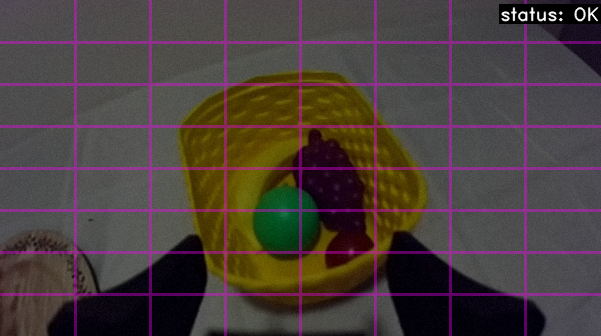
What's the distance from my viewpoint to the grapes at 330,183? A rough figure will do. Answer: 34 cm.
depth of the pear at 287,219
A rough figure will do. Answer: 31 cm.
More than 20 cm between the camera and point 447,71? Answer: Yes.
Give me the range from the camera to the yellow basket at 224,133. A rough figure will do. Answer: 37 cm.
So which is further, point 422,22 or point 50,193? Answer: Point 422,22.
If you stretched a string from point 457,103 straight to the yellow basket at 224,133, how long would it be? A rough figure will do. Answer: 33 cm.
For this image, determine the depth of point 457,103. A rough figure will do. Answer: 47 cm.
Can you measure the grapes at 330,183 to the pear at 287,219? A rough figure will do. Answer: 6 cm.
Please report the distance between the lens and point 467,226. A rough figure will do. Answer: 35 cm.
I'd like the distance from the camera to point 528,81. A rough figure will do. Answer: 49 cm.
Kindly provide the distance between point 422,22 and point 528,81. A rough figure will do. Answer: 23 cm.
